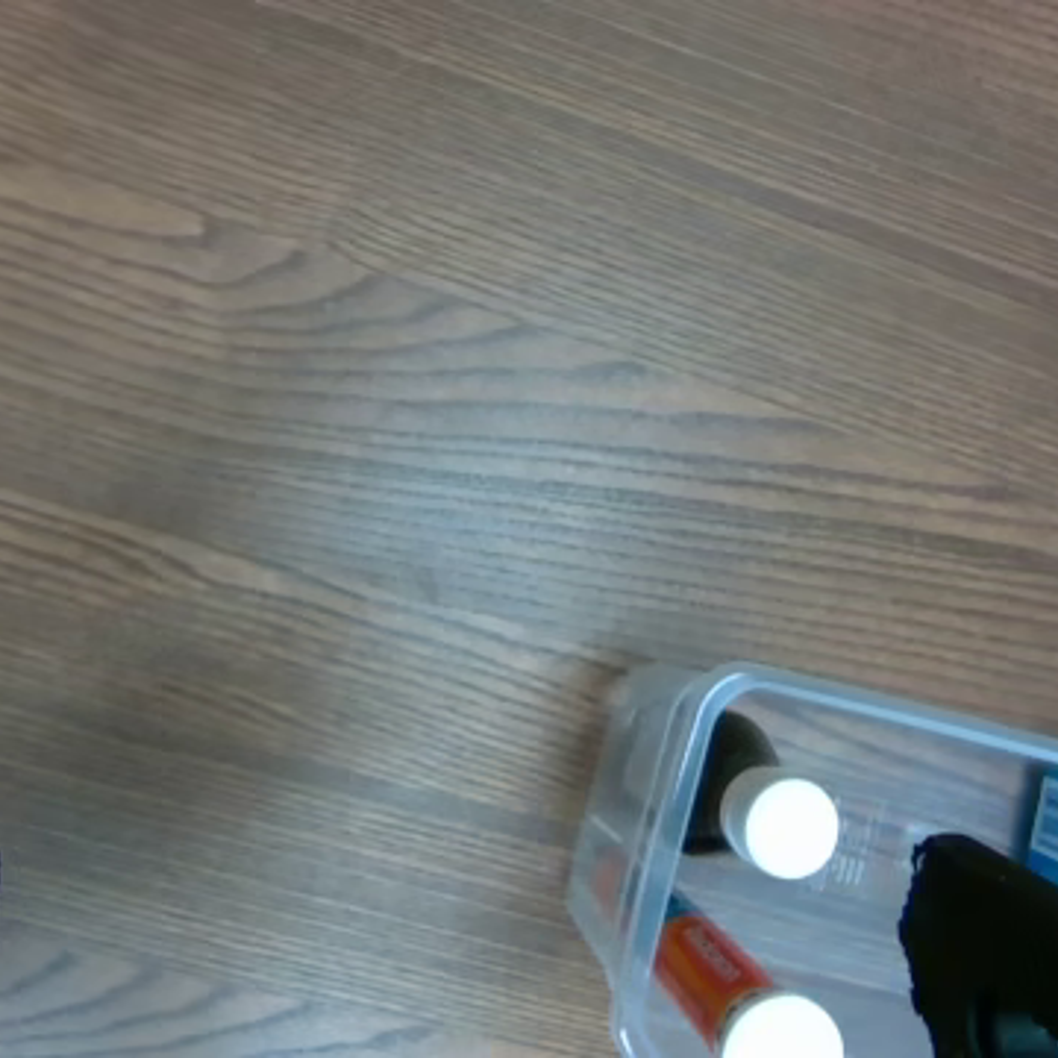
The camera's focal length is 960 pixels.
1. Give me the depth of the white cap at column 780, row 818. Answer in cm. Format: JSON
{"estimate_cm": 28.1}
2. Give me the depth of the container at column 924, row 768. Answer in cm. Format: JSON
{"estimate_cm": 41.7}
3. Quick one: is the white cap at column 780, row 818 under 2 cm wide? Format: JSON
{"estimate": false}
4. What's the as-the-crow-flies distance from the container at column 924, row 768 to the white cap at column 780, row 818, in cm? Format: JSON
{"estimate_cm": 17.7}
